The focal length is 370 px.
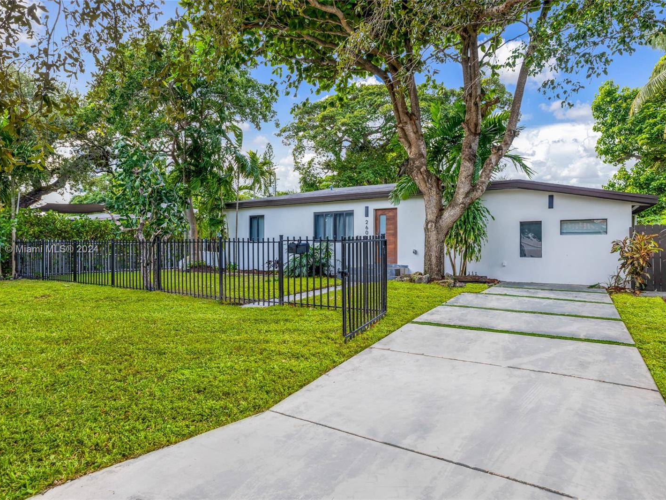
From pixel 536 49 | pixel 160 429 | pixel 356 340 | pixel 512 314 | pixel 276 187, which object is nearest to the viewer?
pixel 160 429

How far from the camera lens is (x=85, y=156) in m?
15.0

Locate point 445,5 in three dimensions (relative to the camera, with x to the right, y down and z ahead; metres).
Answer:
(1.65, -3.61, 5.50)

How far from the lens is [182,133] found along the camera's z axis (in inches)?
509

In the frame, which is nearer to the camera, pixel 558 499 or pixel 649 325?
pixel 558 499

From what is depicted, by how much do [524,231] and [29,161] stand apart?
10.5 metres

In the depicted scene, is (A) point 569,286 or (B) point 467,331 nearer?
(B) point 467,331

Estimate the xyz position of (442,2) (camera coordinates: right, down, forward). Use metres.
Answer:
(1.60, -3.62, 5.45)

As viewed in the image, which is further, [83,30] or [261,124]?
[261,124]

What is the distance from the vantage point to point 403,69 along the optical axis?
6.37 m

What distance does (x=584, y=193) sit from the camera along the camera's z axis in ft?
29.2

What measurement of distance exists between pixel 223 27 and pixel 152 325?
13.7 feet

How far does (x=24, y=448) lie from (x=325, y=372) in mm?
2253

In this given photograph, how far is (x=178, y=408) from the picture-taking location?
2.72 m

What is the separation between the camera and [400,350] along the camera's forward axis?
13.8ft

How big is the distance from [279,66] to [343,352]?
7.77 m

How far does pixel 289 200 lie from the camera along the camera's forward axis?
41.5 ft

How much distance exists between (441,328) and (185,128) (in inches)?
425

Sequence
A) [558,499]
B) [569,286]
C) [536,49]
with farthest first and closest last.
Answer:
[569,286], [536,49], [558,499]

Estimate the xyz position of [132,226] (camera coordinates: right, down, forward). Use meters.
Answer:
(-4.74, -0.55, 8.62)

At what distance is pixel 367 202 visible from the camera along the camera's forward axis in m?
11.7

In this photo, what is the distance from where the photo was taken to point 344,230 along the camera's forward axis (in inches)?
479

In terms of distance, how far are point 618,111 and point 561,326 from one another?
69.9 ft
